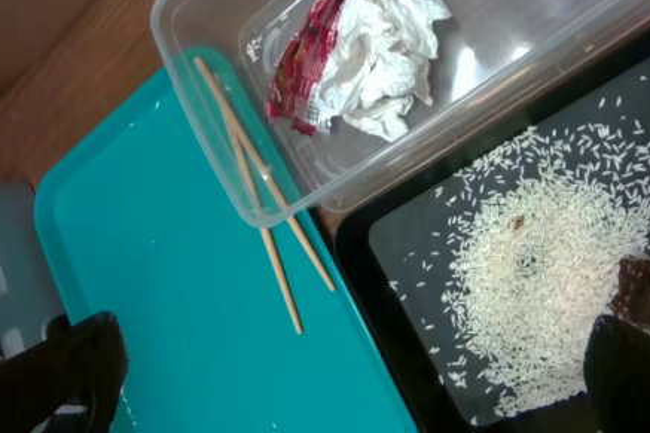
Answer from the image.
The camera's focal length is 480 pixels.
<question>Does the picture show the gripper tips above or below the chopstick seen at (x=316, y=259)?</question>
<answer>below</answer>
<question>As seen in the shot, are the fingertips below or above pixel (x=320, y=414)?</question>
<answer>above</answer>
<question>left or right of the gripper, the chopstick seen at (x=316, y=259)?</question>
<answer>left</answer>
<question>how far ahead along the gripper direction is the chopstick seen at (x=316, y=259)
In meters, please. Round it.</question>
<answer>0.25 meters</answer>
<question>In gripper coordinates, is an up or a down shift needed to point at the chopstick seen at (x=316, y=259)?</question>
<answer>down</answer>
